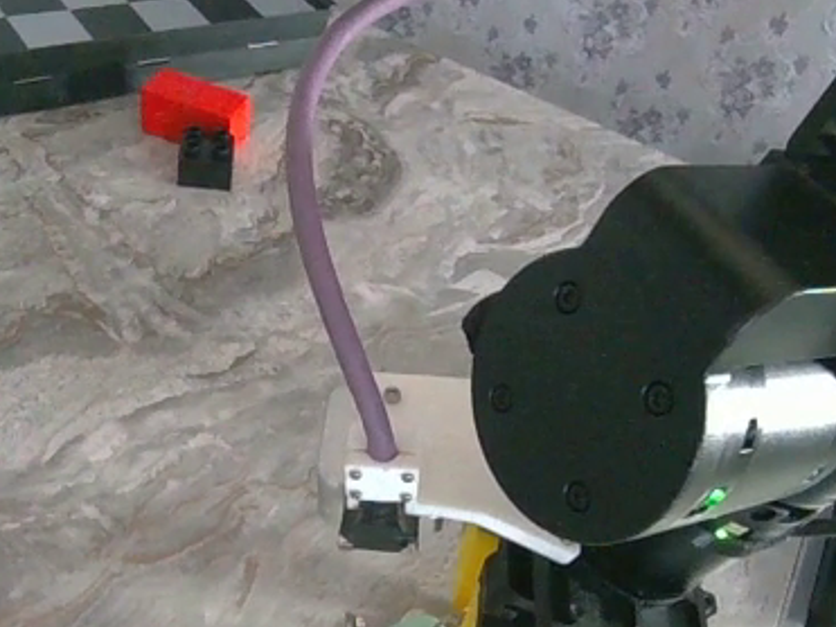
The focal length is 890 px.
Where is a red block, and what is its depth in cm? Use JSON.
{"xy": [179, 102], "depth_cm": 52.6}
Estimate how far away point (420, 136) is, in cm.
59.6
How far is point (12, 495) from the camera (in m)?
0.363
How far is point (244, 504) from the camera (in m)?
0.379
